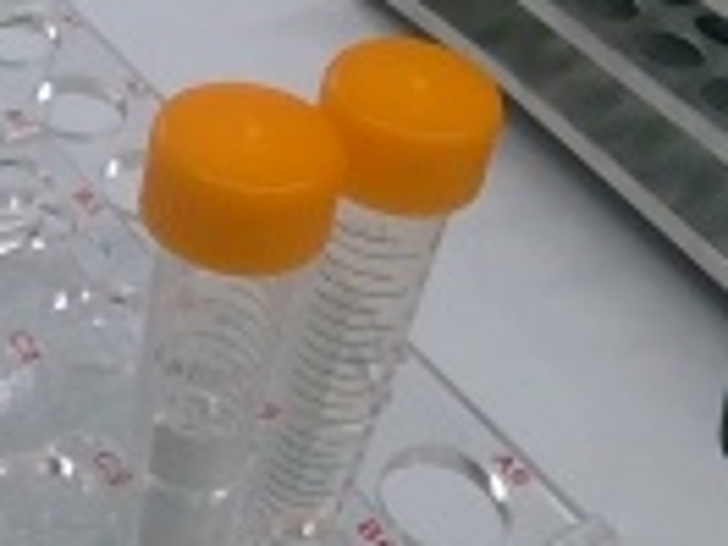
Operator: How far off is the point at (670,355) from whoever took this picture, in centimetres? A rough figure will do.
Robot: Its depth is about 30 cm.
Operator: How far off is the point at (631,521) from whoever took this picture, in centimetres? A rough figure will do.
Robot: Its depth is about 26 cm.
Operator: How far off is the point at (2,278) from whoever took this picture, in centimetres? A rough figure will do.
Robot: Its depth is about 17 cm.
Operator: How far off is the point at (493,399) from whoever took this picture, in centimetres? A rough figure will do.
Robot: Its depth is about 28 cm.
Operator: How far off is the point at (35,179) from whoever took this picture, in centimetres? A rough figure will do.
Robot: Its depth is about 19 cm.
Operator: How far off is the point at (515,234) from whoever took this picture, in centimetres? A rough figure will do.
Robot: Its depth is about 32 cm.
